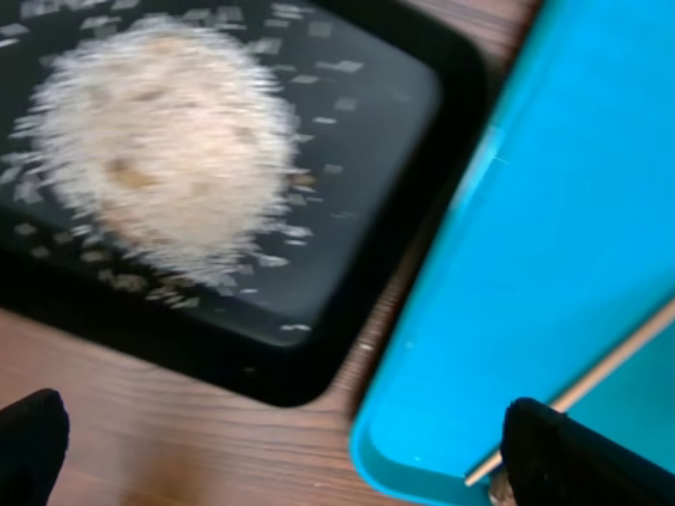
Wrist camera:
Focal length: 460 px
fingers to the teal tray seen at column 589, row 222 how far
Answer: 0.221 meters.
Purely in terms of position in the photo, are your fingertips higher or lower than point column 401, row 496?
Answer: Higher.
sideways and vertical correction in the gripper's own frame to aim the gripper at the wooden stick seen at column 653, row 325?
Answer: 0.211 meters to the right, 0.079 meters down.
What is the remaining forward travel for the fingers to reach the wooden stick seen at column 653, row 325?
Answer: 0.145 meters.
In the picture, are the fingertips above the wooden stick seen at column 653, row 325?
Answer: No.
